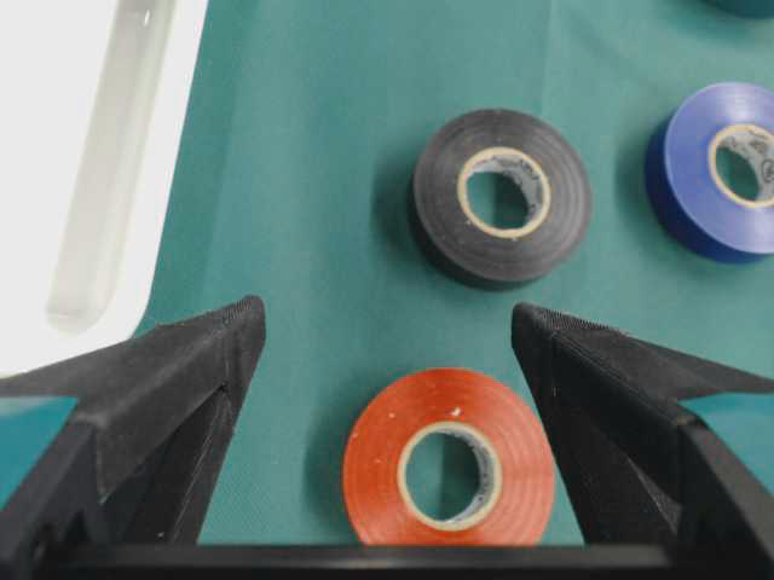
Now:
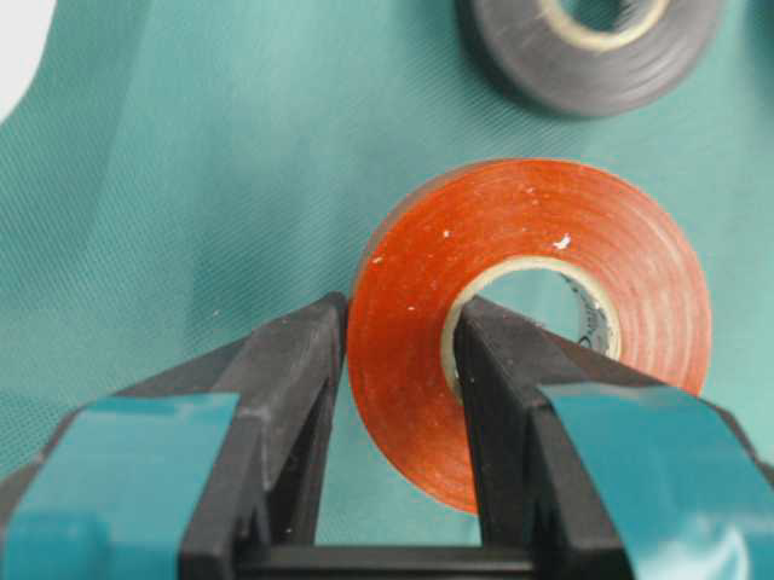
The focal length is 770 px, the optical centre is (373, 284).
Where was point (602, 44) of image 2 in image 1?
[516, 232]
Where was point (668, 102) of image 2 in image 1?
[576, 264]
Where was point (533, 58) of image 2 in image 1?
[469, 251]
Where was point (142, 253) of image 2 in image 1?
hidden
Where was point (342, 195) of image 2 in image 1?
[356, 367]
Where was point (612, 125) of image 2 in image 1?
[540, 287]
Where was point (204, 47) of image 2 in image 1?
[247, 283]
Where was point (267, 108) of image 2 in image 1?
[294, 316]
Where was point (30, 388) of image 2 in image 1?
hidden
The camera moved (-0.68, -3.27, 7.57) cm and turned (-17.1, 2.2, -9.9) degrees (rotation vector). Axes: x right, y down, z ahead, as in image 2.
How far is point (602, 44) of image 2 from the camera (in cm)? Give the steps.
Same point in image 1: (516, 232)
Lens distortion: small
With the camera's turn undone = (516, 232) rotated by (17.1, -2.2, 9.9) degrees = (521, 17)
Disparity in x = 521 - 602 = -81 px
Pixels from centre = 521 - 373 = 148 px
Depth = (focal length * move right - pixels from centre * move ahead) / disparity = (770 * (-0.68) - 148 * 7.57) / (-81) = (-523.6 - 1120.36) / (-81) = -1643.96 / (-81) = 20.3 cm
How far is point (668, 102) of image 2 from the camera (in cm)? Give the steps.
Same point in image 1: (576, 264)
Lens distortion: small
With the camera's turn undone = (576, 264) rotated by (17.1, -2.2, 9.9) degrees = (574, 63)
Disparity in x = 574 - 668 = -94 px
Pixels from centre = 574 - 373 = 201 px
Depth = (focal length * move right - pixels from centre * move ahead) / disparity = (770 * (-0.68) - 201 * 7.57) / (-94) = (-523.6 - 1521.57) / (-94) = -2045.17 / (-94) = 21.8 cm
